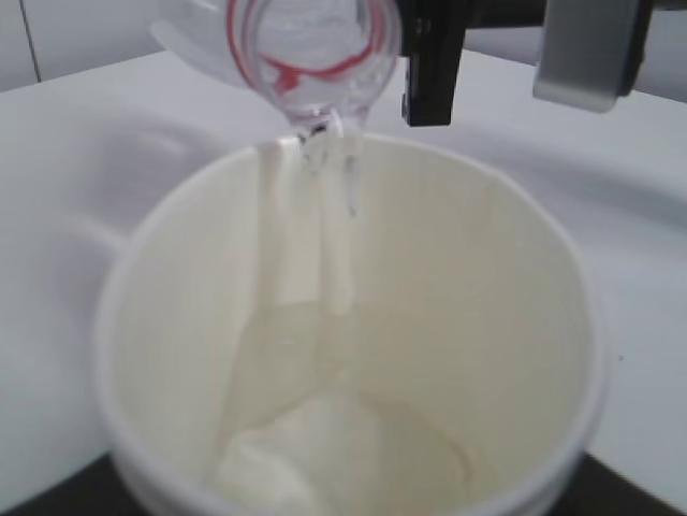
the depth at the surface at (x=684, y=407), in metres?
Looks like 0.194m.
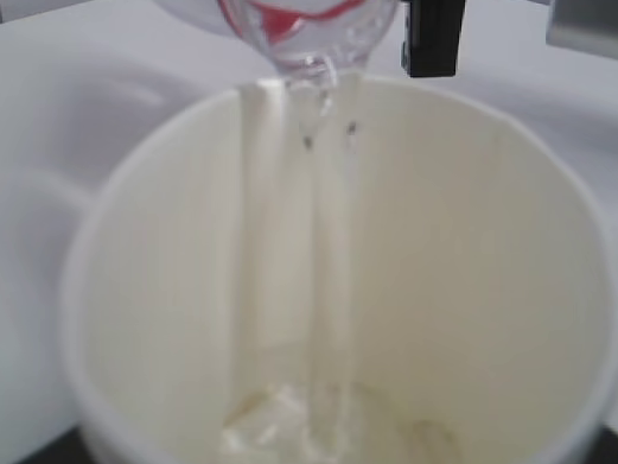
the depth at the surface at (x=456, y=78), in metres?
Looks like 0.389m.
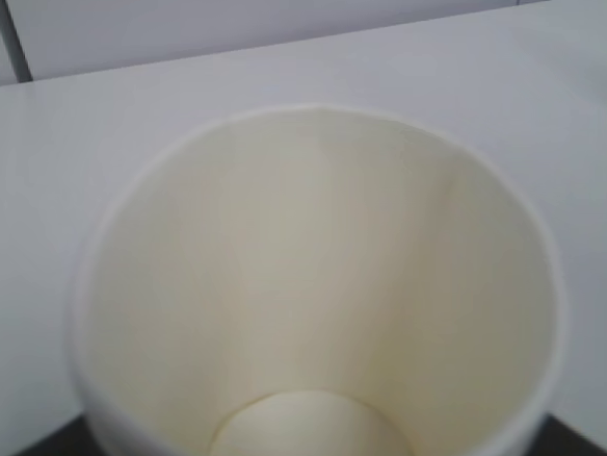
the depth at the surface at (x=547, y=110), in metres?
Looks like 0.271m.
